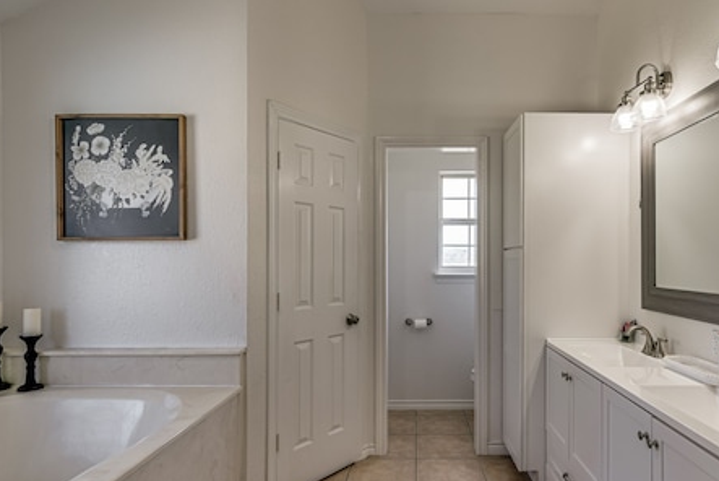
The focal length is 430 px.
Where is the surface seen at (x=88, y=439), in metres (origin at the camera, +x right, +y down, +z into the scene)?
(-1.12, 0.84, 1.95)

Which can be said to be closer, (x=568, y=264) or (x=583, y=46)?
(x=568, y=264)

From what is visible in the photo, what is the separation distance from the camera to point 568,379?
187 centimetres

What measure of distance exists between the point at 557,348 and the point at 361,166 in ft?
5.26

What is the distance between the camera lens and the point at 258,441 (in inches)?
84.5

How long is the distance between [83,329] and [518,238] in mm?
2261

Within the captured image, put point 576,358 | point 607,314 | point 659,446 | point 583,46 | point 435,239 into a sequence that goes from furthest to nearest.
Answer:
point 435,239, point 583,46, point 607,314, point 576,358, point 659,446

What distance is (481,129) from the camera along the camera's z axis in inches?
110

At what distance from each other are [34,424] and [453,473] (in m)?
2.07

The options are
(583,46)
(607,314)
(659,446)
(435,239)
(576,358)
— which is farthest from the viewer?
(435,239)

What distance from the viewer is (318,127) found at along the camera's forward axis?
253 centimetres

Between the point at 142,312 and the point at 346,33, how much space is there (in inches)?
77.4

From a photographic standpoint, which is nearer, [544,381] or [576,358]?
[576,358]

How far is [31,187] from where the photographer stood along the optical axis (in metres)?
2.33

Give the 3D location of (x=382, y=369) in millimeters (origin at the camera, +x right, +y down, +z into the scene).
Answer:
(166, 853, 2784)

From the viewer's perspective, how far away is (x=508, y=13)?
278 centimetres

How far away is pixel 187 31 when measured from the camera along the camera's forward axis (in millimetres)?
2244

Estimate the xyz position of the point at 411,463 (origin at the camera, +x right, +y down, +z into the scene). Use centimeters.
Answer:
(34, 141, 262)

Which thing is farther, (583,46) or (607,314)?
(583,46)

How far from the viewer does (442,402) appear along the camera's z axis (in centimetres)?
359

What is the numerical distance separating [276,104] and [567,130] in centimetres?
155

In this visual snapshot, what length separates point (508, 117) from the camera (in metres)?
2.77

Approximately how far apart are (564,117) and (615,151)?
34 centimetres
